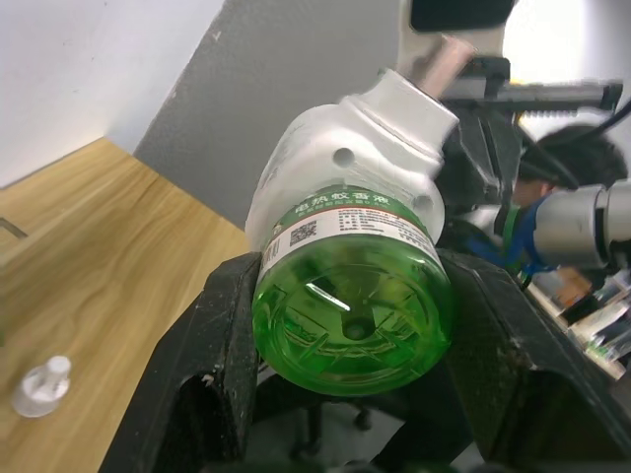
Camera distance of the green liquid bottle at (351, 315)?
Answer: 8.1 cm or so.
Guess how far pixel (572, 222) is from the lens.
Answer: About 27.1 cm.
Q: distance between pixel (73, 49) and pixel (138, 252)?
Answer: ~19.6 cm
